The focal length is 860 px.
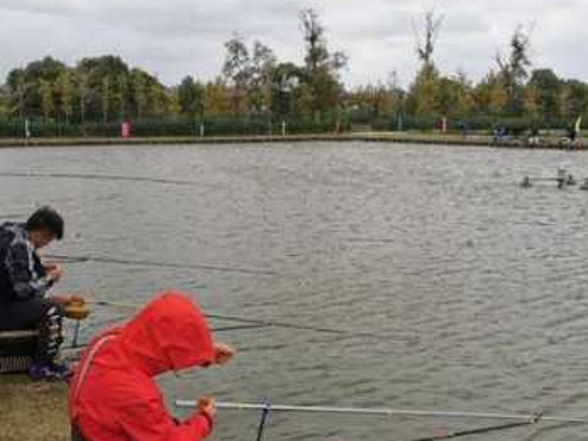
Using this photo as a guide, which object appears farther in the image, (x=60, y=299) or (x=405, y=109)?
(x=405, y=109)

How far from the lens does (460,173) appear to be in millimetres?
29051

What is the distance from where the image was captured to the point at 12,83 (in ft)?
224

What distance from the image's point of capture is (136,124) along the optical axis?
5658cm

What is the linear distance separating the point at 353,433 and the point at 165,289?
15.9 feet

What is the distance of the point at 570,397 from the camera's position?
22.6 feet

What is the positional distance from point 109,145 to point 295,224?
3525 centimetres

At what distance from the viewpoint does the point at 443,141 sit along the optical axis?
163 feet

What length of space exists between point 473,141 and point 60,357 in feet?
146

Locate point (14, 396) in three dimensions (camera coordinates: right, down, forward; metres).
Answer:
(-1.90, 1.19, 5.72)

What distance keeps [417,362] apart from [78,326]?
2.99 meters

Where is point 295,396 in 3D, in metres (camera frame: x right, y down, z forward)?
(0.01, 1.36, 6.69)

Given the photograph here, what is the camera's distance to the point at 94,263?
11860 mm

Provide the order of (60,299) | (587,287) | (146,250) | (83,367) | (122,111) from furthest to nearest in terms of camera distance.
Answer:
(122,111) → (146,250) → (587,287) → (60,299) → (83,367)

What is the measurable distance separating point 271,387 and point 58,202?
14.0 metres

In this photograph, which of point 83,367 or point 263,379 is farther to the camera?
point 263,379

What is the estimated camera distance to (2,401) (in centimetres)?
561

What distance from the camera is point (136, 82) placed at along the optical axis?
63235 millimetres

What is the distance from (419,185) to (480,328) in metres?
16.1

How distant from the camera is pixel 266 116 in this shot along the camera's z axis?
64.3 m

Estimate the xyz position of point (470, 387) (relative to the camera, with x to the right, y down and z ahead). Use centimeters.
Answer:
(142, 135, 703)

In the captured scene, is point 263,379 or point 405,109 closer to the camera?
point 263,379

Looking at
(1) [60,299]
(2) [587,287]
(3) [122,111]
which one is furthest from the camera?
(3) [122,111]
